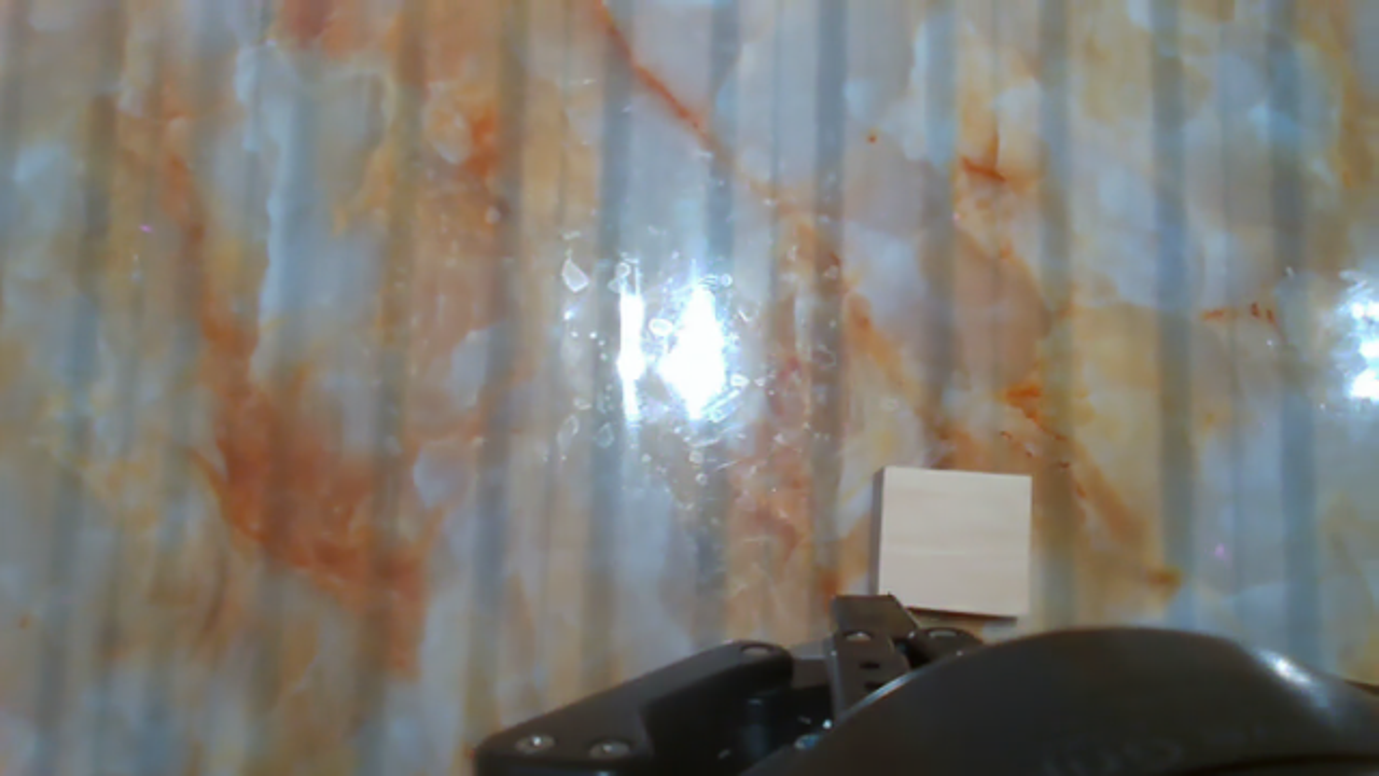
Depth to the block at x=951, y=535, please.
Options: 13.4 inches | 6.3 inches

13.4 inches

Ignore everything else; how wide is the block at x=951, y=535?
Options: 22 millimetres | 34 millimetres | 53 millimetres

53 millimetres

